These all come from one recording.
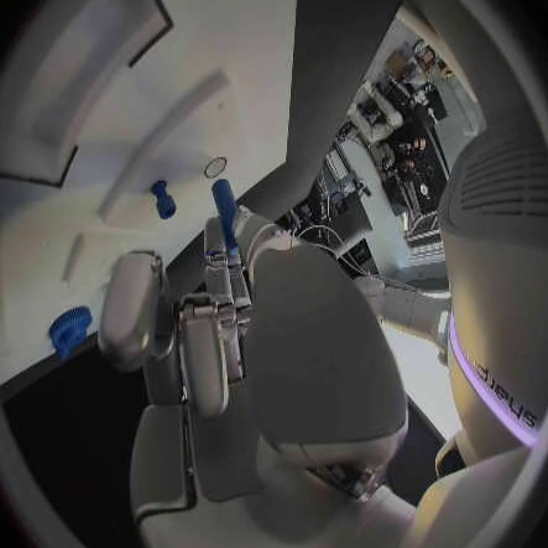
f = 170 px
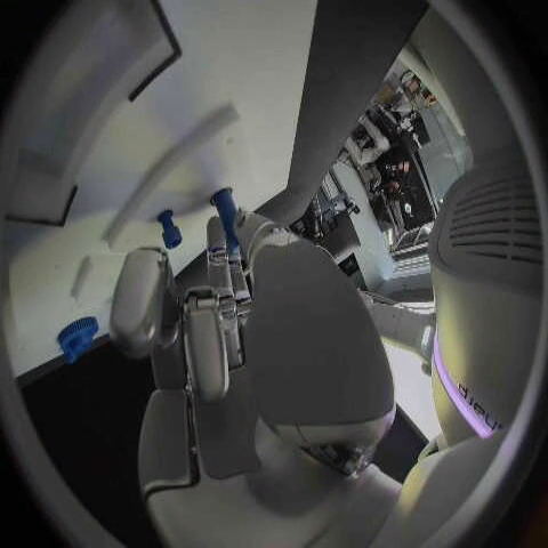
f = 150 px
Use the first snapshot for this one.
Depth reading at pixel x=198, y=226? roughly 214 mm
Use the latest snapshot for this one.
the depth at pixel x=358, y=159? roughly 1943 mm
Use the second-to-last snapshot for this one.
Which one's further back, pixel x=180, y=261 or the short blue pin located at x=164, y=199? pixel x=180, y=261
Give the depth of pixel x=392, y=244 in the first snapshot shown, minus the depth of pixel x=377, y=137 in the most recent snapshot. 1144 mm
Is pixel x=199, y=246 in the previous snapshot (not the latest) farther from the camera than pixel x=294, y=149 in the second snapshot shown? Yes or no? yes
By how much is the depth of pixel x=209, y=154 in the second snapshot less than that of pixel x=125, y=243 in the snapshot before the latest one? 35 mm
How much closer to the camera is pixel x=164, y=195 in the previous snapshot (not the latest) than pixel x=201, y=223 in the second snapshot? 55 mm
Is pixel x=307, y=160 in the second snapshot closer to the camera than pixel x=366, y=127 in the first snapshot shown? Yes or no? yes
